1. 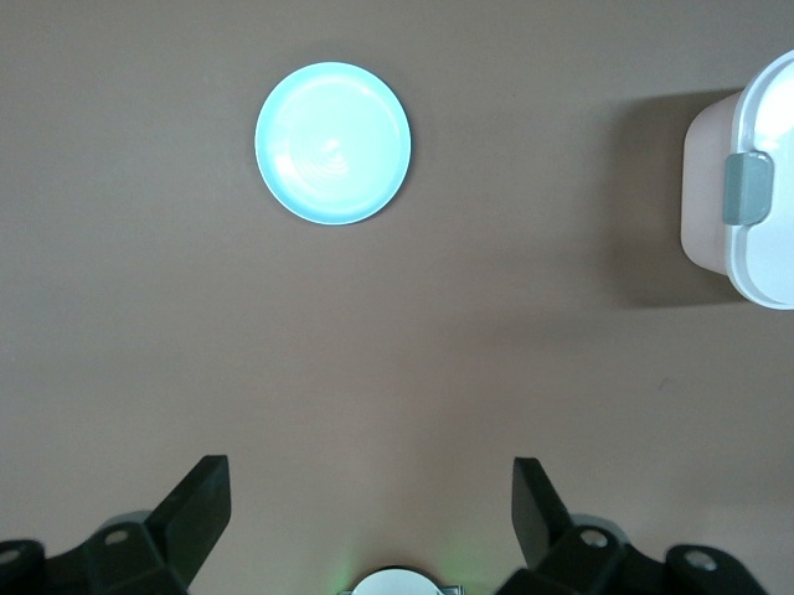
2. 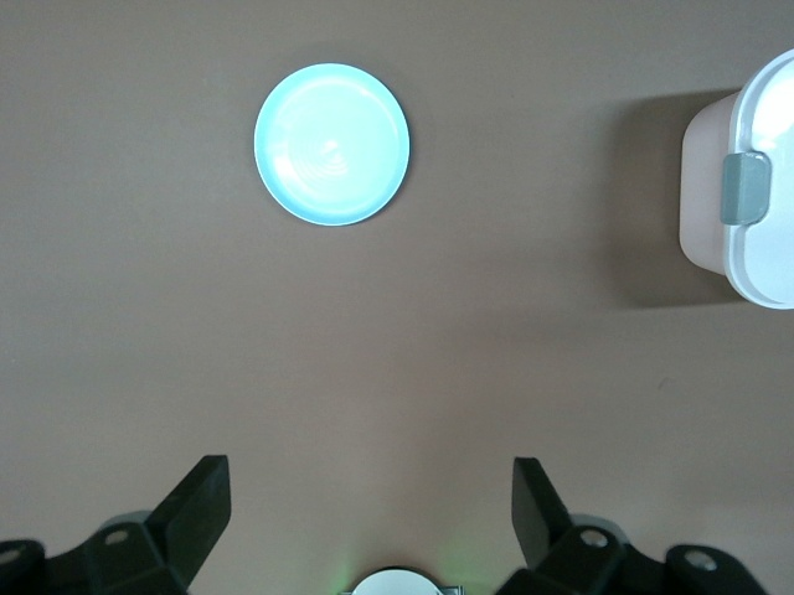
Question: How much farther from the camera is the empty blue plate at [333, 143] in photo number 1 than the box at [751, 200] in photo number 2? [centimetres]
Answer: 13.9 cm

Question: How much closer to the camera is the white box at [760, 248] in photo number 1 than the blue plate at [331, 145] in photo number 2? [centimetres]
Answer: 13.1 cm

